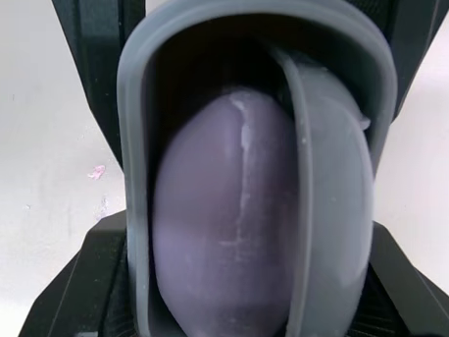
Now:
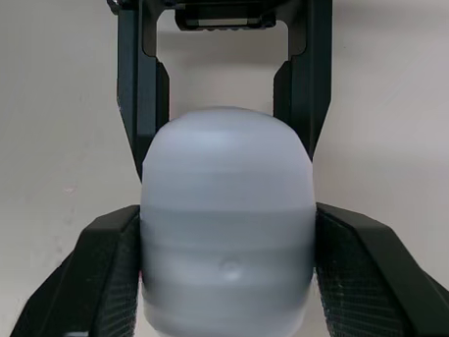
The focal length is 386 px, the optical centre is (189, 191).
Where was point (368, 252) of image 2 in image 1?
on the gripper
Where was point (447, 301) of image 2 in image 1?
on the gripper
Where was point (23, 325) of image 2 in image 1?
on the gripper
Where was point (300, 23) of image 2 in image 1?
out of view
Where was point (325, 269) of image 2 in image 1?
on the gripper
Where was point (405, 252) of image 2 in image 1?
on the gripper
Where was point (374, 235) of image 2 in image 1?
on the gripper
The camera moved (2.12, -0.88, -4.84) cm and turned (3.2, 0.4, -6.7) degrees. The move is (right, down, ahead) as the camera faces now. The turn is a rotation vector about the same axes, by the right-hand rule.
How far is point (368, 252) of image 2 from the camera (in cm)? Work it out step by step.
In image 1: it moves with the camera, so can't triangulate
Depth ≈ 6.7 cm
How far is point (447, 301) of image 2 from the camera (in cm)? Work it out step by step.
In image 1: it moves with the camera, so can't triangulate
Depth ≈ 6.2 cm
